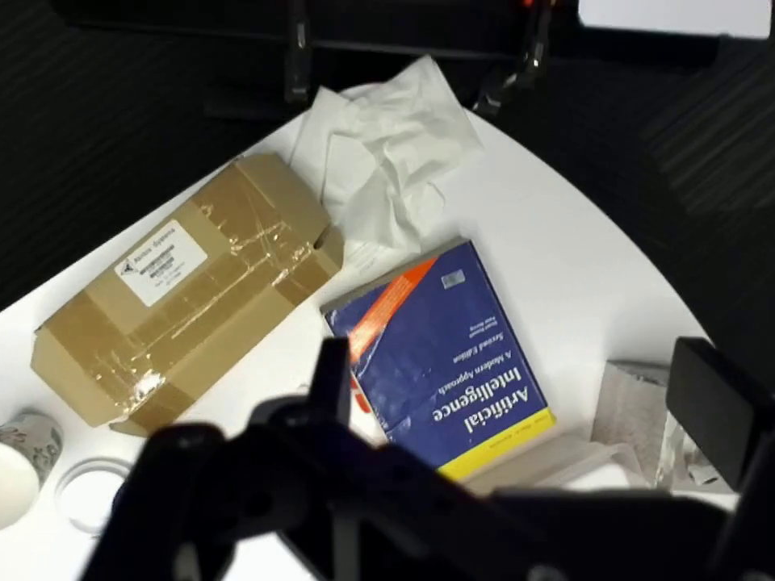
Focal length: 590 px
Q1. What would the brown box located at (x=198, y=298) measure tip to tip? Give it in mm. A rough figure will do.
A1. 317mm

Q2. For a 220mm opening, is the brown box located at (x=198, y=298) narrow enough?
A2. yes

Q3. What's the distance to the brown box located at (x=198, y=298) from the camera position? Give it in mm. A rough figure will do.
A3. 573mm

